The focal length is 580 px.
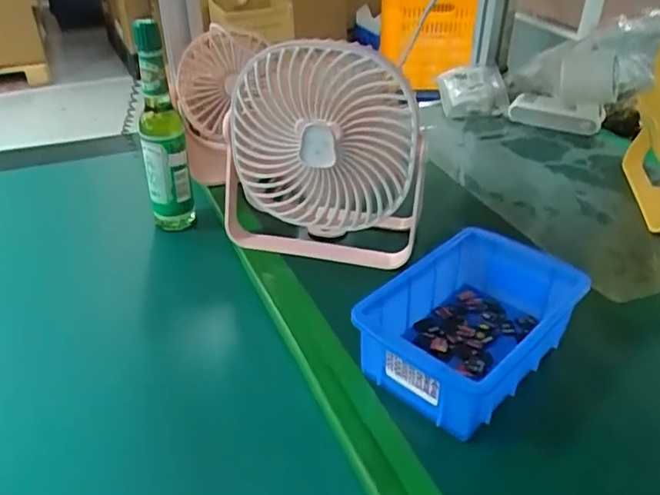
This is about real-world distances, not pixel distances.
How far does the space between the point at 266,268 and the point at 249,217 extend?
0.211 ft

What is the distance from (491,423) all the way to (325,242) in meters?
0.215

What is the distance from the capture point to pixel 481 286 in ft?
1.400

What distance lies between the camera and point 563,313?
0.365 meters

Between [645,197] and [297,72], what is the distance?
36.5cm

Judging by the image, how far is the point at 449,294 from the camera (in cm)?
43.2

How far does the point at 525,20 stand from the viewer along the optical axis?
80.1 cm

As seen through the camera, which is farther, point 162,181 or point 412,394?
point 162,181

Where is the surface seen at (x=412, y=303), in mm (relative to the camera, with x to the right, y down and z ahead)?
(57, 39, 403)

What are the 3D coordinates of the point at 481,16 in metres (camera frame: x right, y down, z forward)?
(0.208, -0.318, 0.800)

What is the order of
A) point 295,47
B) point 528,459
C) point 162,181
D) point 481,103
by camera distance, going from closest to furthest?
1. point 528,459
2. point 295,47
3. point 162,181
4. point 481,103

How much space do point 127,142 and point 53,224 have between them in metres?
0.122

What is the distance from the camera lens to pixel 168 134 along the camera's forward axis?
0.484 meters

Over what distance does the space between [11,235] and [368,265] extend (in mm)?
418

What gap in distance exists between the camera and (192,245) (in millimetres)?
550

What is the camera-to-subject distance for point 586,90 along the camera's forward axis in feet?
2.212

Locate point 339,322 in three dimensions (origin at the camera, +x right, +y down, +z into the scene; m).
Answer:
(0.008, 0.062, 0.479)

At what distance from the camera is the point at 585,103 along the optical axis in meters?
0.682

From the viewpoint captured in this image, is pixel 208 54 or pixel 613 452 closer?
pixel 613 452

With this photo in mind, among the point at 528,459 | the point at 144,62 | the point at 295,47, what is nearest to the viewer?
the point at 528,459

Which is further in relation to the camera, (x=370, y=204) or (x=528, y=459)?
(x=370, y=204)

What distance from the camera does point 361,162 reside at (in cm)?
45.4

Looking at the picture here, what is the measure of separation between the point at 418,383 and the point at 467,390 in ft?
0.152
